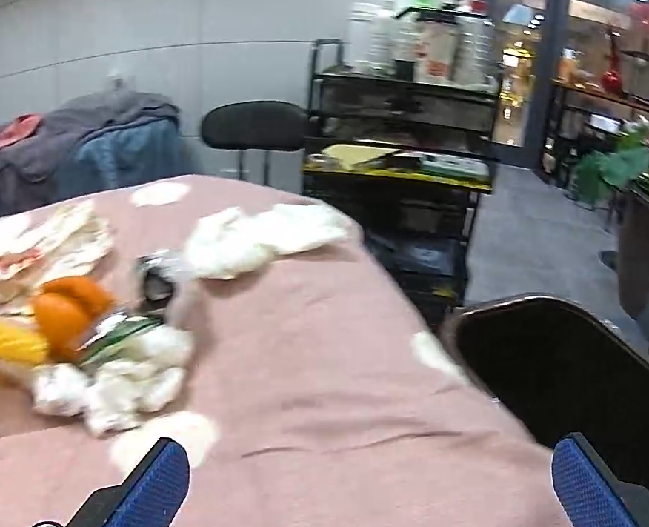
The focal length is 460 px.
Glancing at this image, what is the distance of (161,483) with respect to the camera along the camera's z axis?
0.299ft

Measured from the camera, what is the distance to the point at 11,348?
24.3 centimetres

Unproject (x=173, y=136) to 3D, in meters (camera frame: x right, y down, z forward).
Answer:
(-0.411, -0.347, 1.158)

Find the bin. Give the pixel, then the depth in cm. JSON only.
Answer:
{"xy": [593, 378], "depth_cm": 41.1}

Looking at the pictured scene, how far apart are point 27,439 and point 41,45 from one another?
1.647 meters

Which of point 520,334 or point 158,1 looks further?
point 158,1

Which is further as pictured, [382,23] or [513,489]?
[382,23]

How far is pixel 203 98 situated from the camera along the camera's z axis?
1310mm

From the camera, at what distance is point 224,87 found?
4.218 ft

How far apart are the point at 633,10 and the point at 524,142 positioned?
6.111ft

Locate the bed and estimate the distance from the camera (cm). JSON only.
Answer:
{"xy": [297, 482], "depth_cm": 18.2}

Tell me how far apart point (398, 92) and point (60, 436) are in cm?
74.4

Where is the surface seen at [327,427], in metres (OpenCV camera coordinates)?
(0.000, 0.080, 0.213)

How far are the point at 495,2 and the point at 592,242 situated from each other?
2514 mm

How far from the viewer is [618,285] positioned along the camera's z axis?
1936mm

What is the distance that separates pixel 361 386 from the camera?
23.6 cm

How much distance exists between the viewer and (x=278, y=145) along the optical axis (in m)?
1.120

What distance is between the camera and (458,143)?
80.4 cm

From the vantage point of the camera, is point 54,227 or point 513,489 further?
point 54,227
